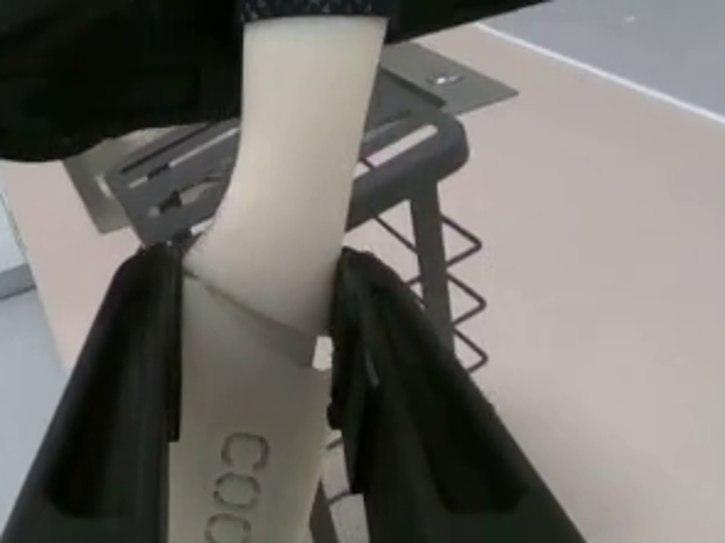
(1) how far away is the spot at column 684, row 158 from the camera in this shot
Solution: 57.8 centimeters
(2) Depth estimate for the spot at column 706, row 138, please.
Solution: 59.2 centimeters
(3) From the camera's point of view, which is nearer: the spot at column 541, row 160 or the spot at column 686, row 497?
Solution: The spot at column 686, row 497
